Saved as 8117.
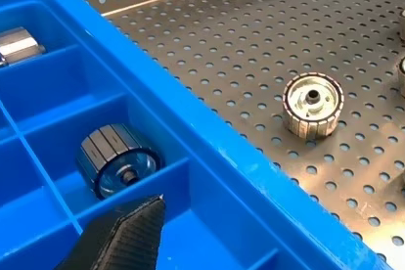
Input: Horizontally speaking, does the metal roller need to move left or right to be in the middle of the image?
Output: Left.
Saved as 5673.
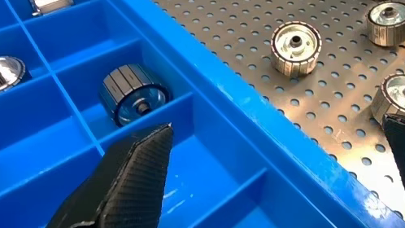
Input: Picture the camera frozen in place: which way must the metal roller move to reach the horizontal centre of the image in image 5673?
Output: Left.
